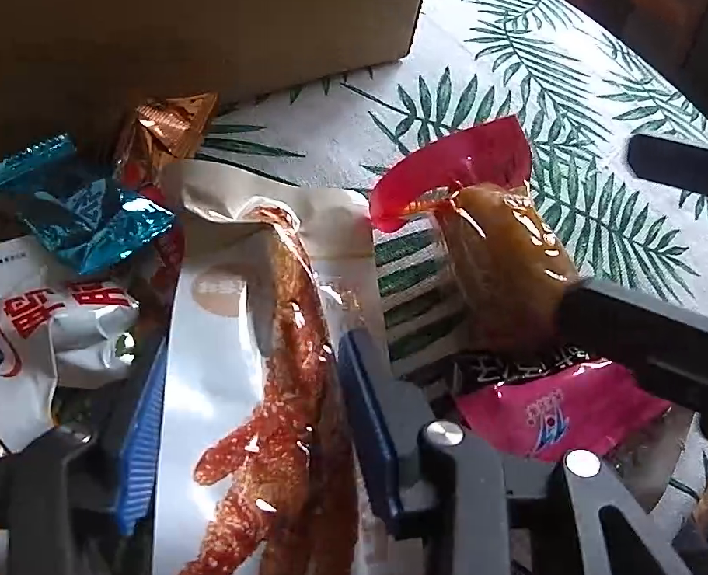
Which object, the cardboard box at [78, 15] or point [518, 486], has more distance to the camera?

cardboard box at [78, 15]

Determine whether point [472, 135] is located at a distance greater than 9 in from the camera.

No.

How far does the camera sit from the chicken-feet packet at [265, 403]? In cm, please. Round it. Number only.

11

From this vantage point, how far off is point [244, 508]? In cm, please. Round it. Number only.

9

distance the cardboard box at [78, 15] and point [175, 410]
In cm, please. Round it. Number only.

12

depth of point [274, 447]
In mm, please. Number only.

104

